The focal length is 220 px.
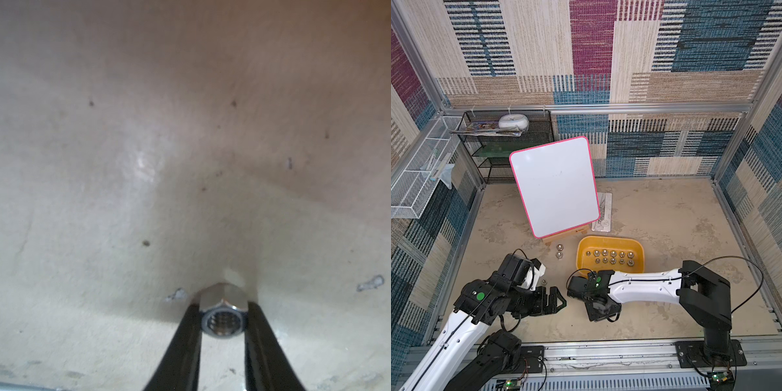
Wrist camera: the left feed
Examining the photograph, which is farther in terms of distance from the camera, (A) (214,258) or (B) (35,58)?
(A) (214,258)

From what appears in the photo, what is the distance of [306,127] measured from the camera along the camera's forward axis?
0.06m

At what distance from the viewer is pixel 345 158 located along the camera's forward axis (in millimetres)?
64

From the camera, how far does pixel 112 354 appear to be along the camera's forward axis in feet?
0.37

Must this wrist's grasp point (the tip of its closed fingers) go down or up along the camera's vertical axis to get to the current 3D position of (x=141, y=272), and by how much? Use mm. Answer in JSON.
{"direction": "up", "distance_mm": 22}

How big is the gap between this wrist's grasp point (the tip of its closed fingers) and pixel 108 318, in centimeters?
5.2

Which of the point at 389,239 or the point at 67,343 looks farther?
the point at 67,343

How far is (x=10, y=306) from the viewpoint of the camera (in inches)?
4.13

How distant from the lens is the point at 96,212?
0.266 ft

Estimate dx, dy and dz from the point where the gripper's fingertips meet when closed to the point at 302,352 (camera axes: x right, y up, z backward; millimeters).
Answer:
(39, -22, -8)

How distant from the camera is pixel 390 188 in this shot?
0.07 m

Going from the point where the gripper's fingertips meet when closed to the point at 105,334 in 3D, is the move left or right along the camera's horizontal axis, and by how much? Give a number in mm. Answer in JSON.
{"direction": "left", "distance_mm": 53}

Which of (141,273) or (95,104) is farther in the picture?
(141,273)

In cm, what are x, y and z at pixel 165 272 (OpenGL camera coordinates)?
(-1.1, -2.8, -8.9)

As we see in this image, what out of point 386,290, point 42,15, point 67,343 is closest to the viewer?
point 42,15

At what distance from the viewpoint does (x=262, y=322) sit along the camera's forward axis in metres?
0.08

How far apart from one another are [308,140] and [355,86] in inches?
0.70

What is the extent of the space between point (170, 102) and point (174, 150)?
1.3 cm

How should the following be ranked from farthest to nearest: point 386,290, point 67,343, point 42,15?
point 67,343
point 386,290
point 42,15

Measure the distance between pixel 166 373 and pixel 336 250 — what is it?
6.8 centimetres

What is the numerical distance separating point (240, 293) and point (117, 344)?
0.07 meters

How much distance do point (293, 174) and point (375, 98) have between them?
0.097 feet

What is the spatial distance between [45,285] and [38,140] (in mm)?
57

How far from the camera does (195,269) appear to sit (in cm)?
8.7

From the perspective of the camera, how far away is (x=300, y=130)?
6.2cm

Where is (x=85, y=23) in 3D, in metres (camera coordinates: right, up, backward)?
(-0.027, 0.040, -0.059)

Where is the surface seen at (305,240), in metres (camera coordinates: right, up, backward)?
(0.041, -0.016, -0.077)
